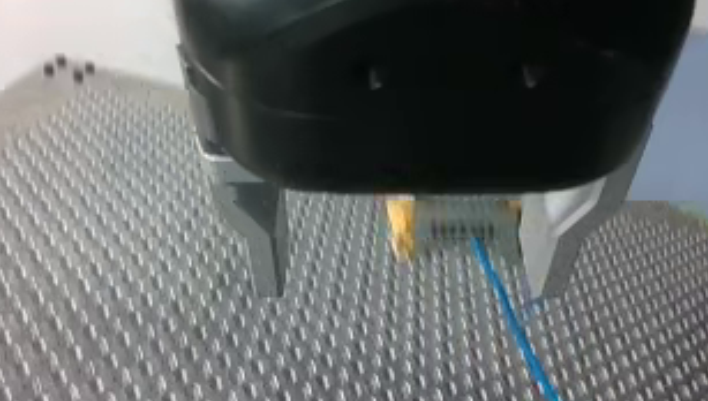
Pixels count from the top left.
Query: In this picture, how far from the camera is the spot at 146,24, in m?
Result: 1.180 metres
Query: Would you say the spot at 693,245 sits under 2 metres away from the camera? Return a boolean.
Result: True
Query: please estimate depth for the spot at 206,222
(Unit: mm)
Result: 546 millimetres
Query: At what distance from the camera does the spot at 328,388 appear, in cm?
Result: 41.6 centimetres
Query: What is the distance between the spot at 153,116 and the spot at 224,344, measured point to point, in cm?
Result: 33.3 centimetres
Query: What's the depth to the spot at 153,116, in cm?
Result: 69.0 centimetres
